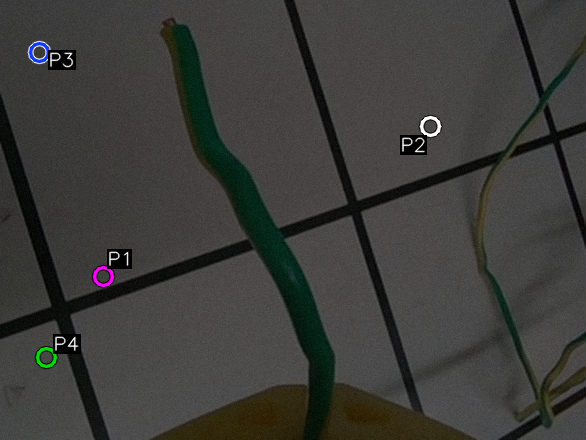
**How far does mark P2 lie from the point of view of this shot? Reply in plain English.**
I'd say 238 millimetres.

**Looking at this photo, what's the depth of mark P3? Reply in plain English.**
186 millimetres, roughly.

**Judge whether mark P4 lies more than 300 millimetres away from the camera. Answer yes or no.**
no

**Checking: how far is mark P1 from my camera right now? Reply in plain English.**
Around 189 millimetres.

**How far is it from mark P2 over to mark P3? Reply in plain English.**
They're about 136 millimetres apart.

